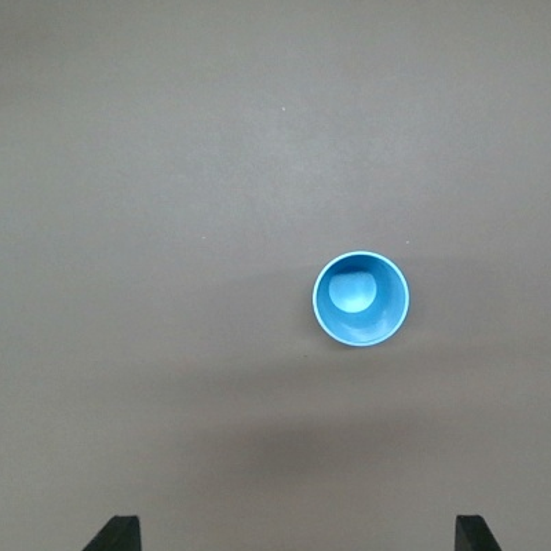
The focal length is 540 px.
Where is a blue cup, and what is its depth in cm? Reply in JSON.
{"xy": [361, 291], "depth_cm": 52.7}
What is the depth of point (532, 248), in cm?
53.4
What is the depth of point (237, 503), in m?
0.566
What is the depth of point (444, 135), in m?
0.513
